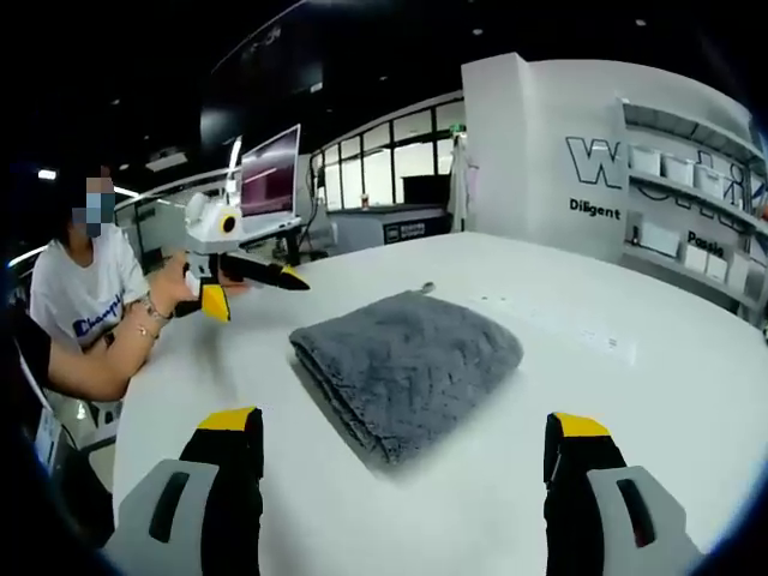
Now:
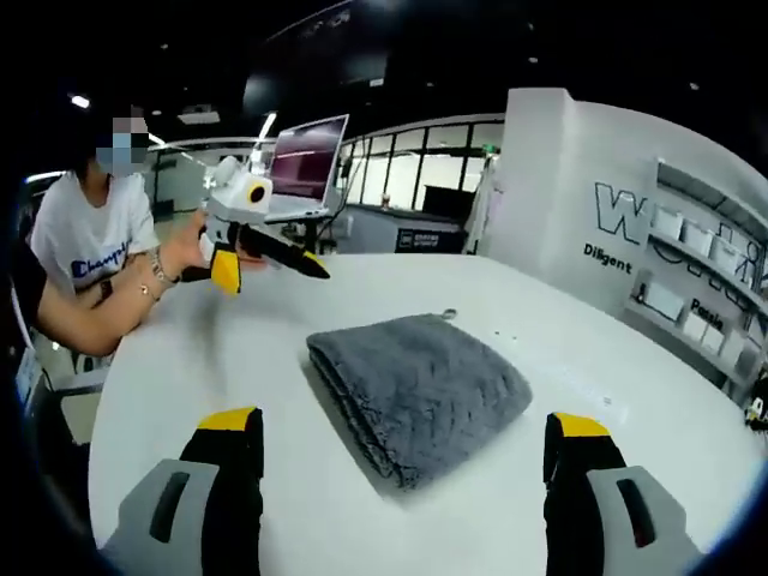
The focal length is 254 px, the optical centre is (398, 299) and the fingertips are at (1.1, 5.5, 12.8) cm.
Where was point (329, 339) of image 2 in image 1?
[304, 331]
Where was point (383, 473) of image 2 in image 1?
[367, 448]
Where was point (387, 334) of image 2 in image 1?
[364, 317]
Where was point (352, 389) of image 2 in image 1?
[326, 370]
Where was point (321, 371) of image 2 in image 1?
[304, 363]
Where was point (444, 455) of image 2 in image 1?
[426, 421]
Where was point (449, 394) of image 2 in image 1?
[424, 359]
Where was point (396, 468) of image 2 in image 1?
[378, 440]
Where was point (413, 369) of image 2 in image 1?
[386, 342]
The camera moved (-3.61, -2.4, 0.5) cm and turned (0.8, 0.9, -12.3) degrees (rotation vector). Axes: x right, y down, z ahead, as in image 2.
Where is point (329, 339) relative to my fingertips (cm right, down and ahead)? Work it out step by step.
Same point in image 1: (304, 331)
Lens distortion: too large to triangulate
Depth ≈ 24.8 cm
Right of the camera ≈ -7.0 cm
Down from the camera ≈ 4.1 cm
From the fingertips = (right, down, depth) - fingertips = (-7.0, 4.1, 24.8) - (1.1, 5.5, 12.8) = (-8.1, -1.4, 12.0) cm
Between the fingers? no
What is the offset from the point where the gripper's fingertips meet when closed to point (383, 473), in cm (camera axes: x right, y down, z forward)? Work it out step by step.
Same point in image 1: (367, 448)
Lens distortion: too large to triangulate
Depth ≈ 15.1 cm
Right of the camera ≈ -1.1 cm
Down from the camera ≈ 12.5 cm
From the fingertips = (right, down, depth) - fingertips = (-1.1, 12.5, 15.1) - (1.1, 5.5, 12.8) = (-2.2, 7.0, 2.3) cm
Between the fingers? no
